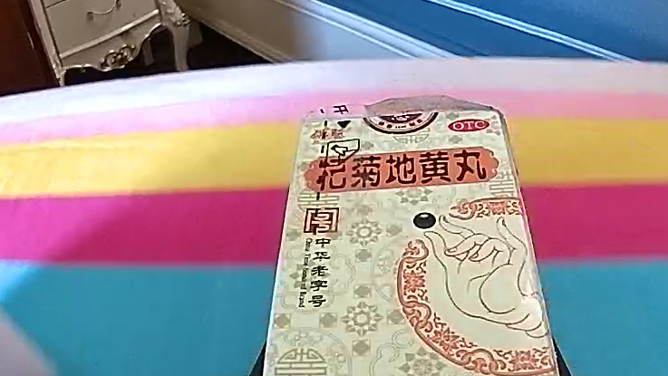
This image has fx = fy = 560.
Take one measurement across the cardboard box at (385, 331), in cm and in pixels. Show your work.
Actual size ≈ 4.9 cm
Edge pixels: (268, 335), (547, 326)
Size in pixels = √((547 - 268)² + (335 - 326)²) = 279 px
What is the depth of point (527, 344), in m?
0.091
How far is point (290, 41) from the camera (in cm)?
129.7
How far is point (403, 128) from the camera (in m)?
0.130
